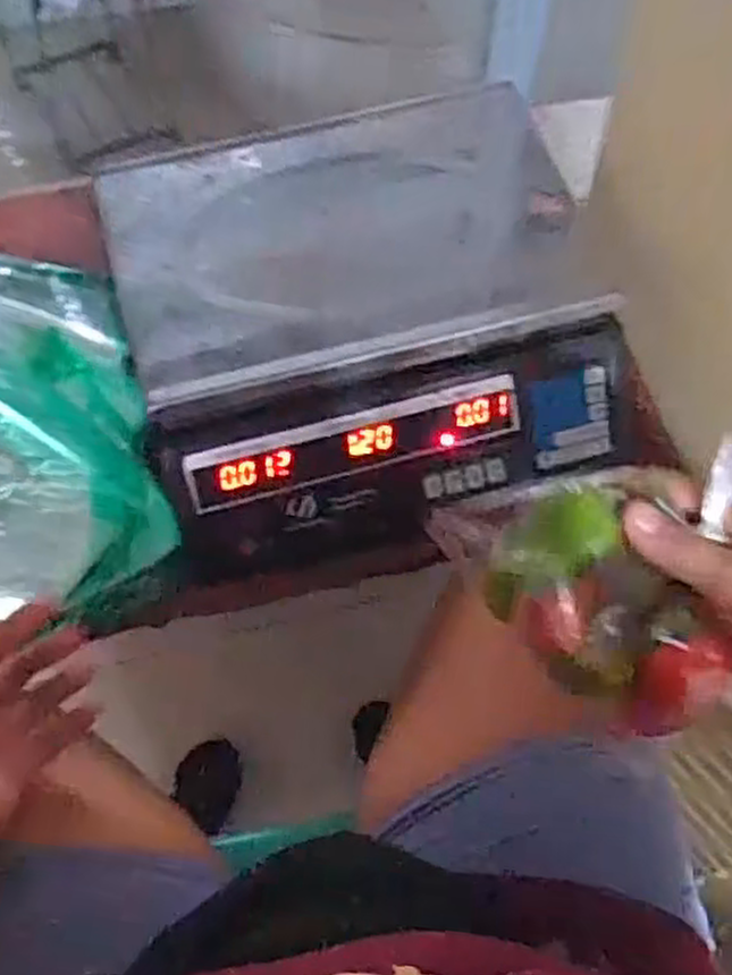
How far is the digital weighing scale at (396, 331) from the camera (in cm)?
65.8
